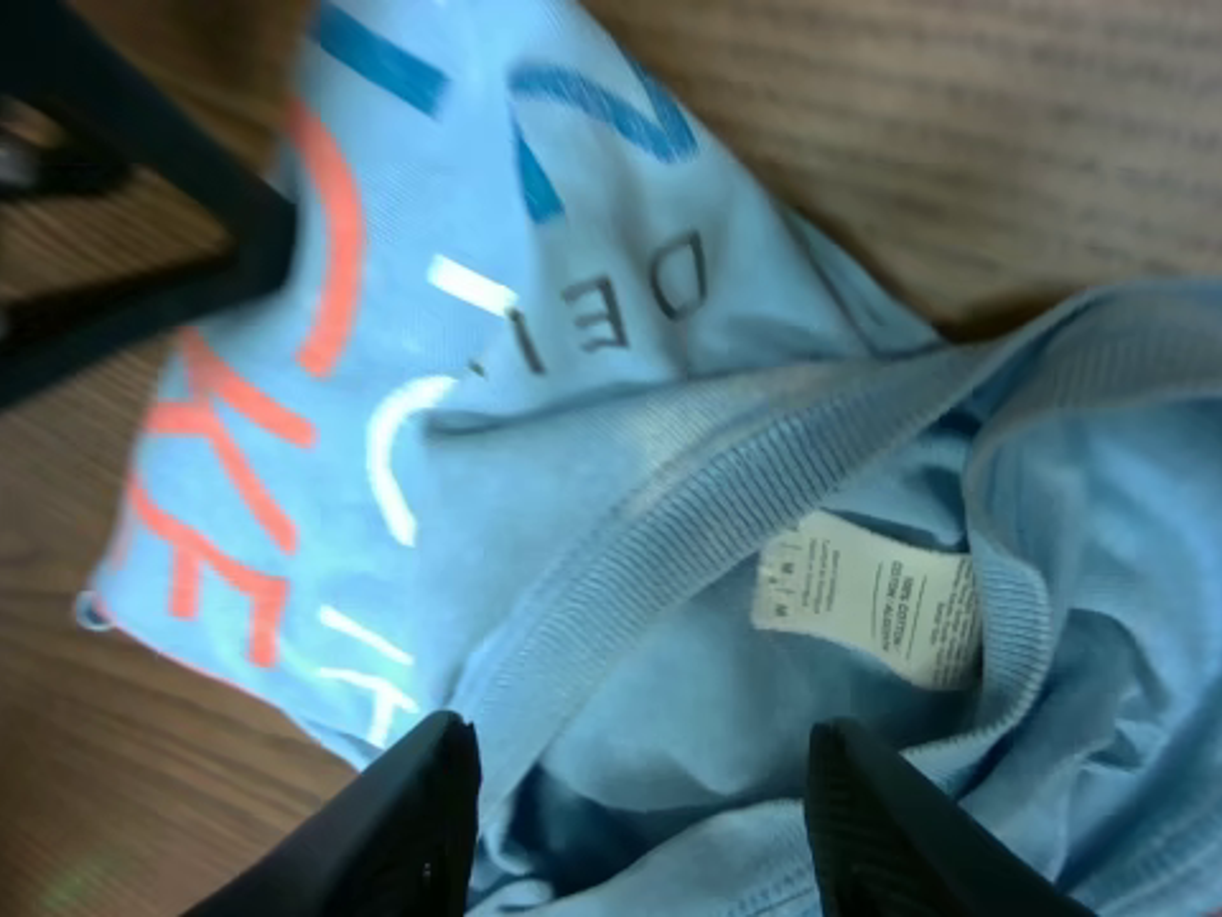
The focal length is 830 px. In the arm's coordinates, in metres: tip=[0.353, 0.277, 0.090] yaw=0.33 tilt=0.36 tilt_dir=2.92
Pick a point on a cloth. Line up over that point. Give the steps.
Cloth: pixel (571, 373)
Spot straight below the gripper: (776, 511)
Gap right in the image ≈ -0.035 m
Gap up in the image ≈ 0.034 m
Image right, in the arm's axes = (cos(yaw), sin(yaw)) = (cos(0.33), sin(0.33)) = (0.946, 0.324)
Image up, in the arm's axes = (-sin(yaw), cos(yaw)) = (-0.324, 0.946)
Move = gap right × image right + gap up × image up = -0.035 × (0.946, 0.324) + 0.034 × (-0.324, 0.946) = (-0.044, 0.021) m
New position = tip + move = (0.353, 0.277) + (-0.044, 0.021) = (0.309, 0.298) m
Length of the move = √((-0.044)² + 0.021²) = 0.049 m
Lined up already (within 0.02 m)? 0.049 ≥ 0.02, so no
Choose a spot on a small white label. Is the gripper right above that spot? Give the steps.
Small white label: pixel (859, 589)
Spot straight below the gripper: (776, 511)
Gap right in the image ≈ 0.020 m
Gap up in the image ≈ -0.006 m
Image right, in the arm's axes = (cos(yaw), sin(yaw)) = (cos(0.33), sin(0.33)) = (0.946, 0.324)
Image up, in the arm's axes = (-sin(yaw), cos(yaw)) = (-0.324, 0.946)
Move = gap right × image right + gap up × image up = 0.020 × (0.946, 0.324) + (-0.006) × (-0.324, 0.946) = (0.021, 0.001) m
New position = tip + move = (0.353, 0.277) + (0.021, 0.001) = (0.374, 0.278) m
Length of the move = √(0.021² + 0.001²) = 0.021 m
Lined up (within 0.02 m)? 0.021 ≥ 0.02, so no
